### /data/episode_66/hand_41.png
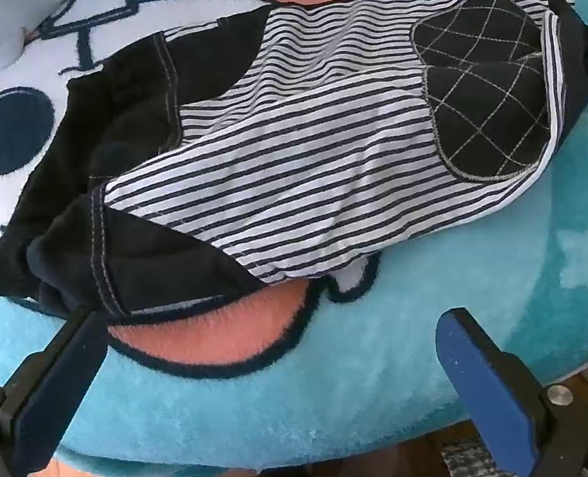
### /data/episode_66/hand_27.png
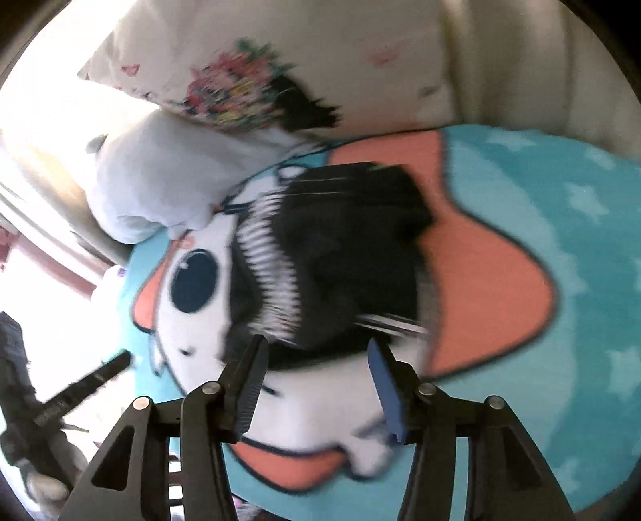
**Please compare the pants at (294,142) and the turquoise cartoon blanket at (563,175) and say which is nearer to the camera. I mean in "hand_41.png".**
The pants.

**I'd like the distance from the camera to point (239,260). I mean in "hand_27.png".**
About 20.9 cm.

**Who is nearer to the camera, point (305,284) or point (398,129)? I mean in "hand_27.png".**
Point (305,284).

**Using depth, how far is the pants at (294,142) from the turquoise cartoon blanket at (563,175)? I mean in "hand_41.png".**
About 18.7 cm.

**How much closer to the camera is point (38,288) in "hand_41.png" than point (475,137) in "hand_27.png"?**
3.0 cm.

